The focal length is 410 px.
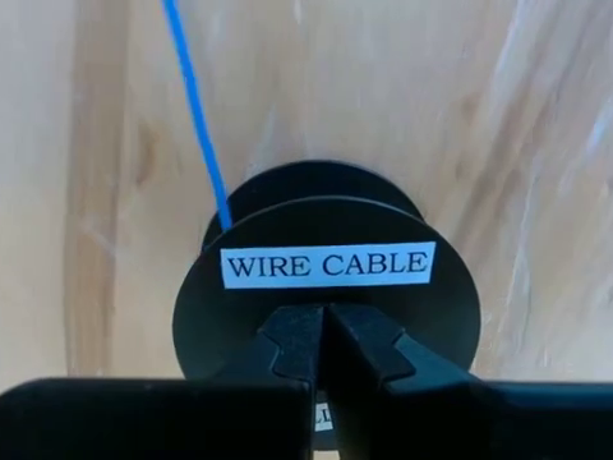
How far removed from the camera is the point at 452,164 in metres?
0.111

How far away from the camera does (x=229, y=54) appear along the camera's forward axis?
0.098 metres

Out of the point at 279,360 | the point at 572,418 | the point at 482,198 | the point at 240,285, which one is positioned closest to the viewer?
the point at 572,418

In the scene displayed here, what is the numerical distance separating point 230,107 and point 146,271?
5.2cm

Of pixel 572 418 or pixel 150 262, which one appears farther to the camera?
pixel 150 262

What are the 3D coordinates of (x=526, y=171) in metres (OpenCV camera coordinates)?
(0.057, -0.015, 0.113)

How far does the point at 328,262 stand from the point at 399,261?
0.051 feet

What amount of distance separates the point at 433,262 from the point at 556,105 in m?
0.052

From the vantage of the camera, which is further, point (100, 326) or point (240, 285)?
point (100, 326)

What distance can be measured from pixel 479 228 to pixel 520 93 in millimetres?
35

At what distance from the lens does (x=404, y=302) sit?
0.097 metres

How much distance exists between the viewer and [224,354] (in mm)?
99

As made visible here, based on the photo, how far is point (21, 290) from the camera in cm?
11.6

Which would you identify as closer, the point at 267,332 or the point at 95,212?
the point at 267,332

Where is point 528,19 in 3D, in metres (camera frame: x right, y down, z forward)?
(0.051, -0.049, 0.100)

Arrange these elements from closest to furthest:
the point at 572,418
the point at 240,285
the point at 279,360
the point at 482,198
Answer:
the point at 572,418 → the point at 279,360 → the point at 240,285 → the point at 482,198

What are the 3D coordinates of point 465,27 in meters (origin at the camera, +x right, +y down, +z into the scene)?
(0.037, -0.047, 0.100)

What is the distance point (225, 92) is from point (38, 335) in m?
0.094

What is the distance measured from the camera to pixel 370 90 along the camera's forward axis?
103mm

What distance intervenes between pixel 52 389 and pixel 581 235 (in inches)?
5.15

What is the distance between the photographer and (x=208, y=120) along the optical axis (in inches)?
4.06

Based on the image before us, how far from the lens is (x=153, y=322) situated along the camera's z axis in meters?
0.122

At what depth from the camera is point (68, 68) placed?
9.6 cm
